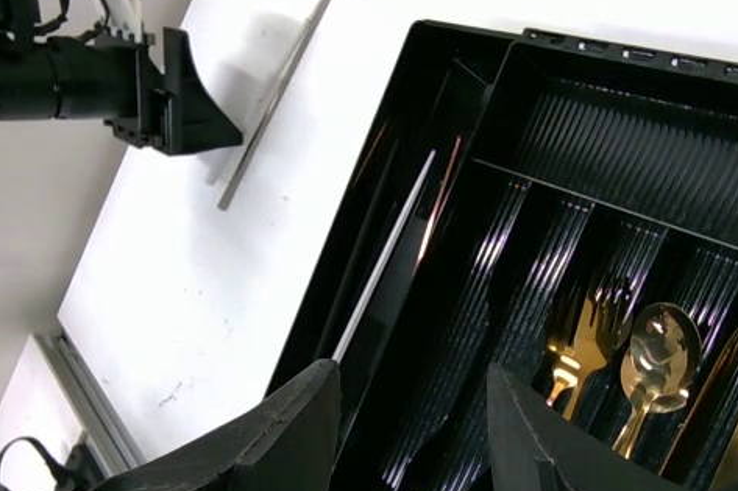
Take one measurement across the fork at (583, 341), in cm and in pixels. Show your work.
Physical span ≈ 3.3 cm
Edges: (559, 326), (610, 359)
Span in the image = √((610 − 559)² + (359 − 326)²) = 61 px
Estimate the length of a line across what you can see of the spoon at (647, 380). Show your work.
Physical span ≈ 3.6 cm
Edges: (621, 374), (687, 391)
Span in the image = √((687 − 621)² + (391 − 374)²) = 68 px
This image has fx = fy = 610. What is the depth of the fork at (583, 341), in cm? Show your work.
Depth = focal length × physical span / span in the image = 610 × 3.3 / 61 = 33.0 cm
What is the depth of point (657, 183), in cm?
34.4
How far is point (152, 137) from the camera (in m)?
0.50
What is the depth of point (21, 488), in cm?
71.8
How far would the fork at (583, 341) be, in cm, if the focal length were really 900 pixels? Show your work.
Depth = focal length × physical span / span in the image = 900 × 3.3 / 61 = 48.7 cm
